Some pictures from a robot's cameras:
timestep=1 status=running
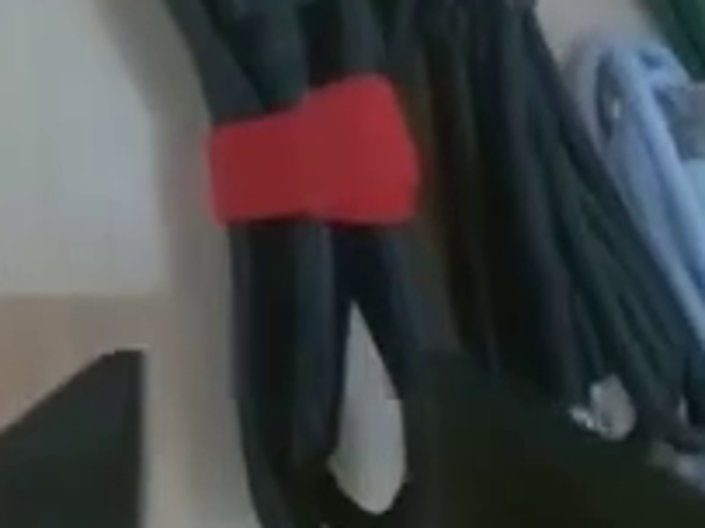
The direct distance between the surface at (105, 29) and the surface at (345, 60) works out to 36 mm.
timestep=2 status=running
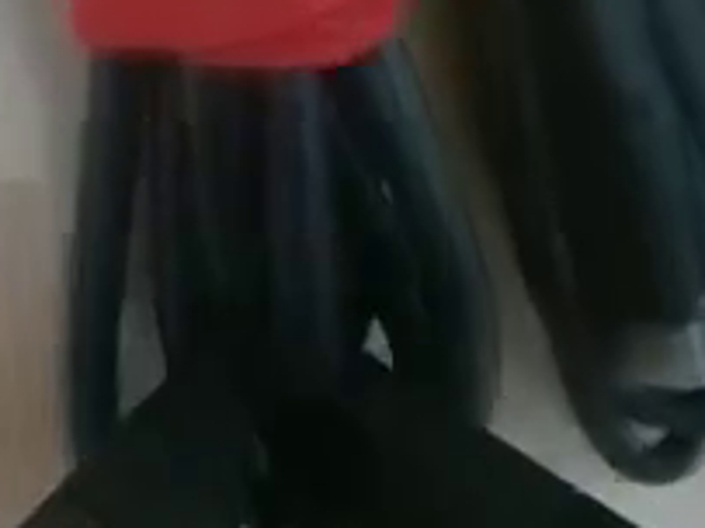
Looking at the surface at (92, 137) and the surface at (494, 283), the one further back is the surface at (494, 283).
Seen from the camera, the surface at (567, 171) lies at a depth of 110 mm.
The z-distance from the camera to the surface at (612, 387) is 115 mm.
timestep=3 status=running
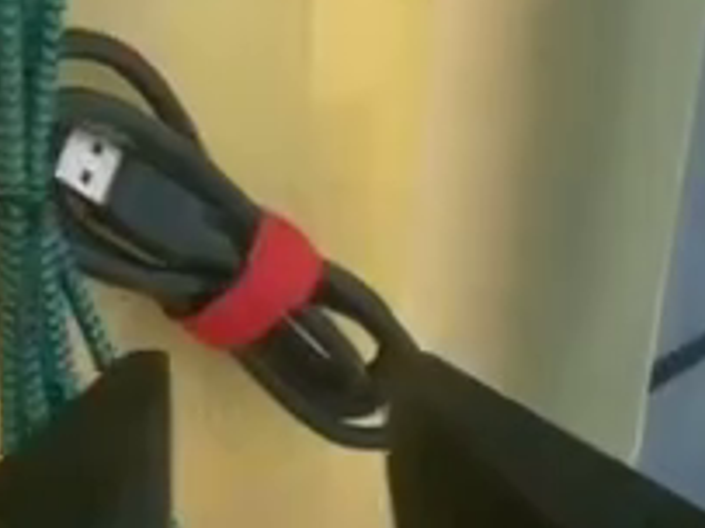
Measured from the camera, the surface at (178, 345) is 249 mm away.
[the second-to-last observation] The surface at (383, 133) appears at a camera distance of 100 mm.
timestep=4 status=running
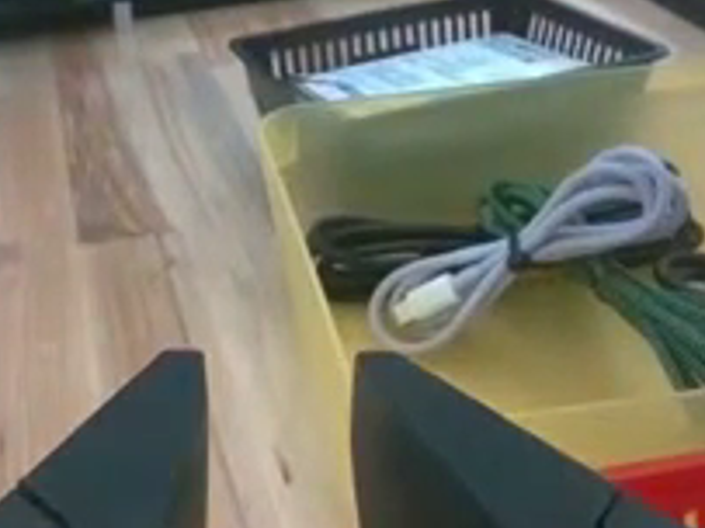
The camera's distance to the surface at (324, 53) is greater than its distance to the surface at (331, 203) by 98 mm.
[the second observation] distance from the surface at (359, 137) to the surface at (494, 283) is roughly 30 mm
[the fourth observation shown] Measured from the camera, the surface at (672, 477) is 257 mm away.
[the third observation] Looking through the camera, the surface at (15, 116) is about 142 mm away.
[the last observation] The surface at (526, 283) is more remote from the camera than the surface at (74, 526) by 360 mm.
